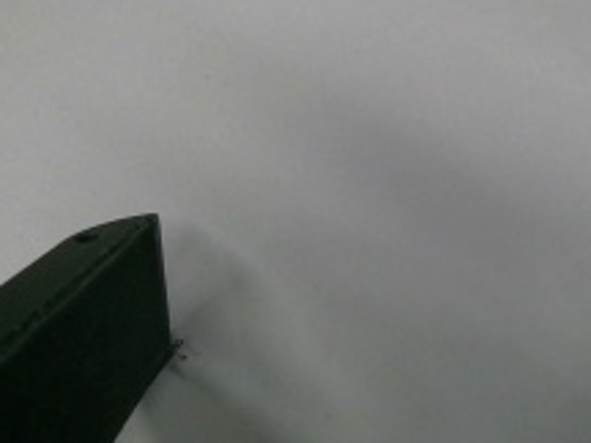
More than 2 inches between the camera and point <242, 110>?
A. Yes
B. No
A

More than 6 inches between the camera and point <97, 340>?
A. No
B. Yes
A

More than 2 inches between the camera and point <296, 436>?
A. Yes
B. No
A

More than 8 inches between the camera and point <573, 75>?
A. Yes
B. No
B

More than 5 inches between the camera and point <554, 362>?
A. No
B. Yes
A

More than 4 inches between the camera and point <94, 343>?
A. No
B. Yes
A

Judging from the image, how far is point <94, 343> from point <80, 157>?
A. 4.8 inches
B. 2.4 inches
B

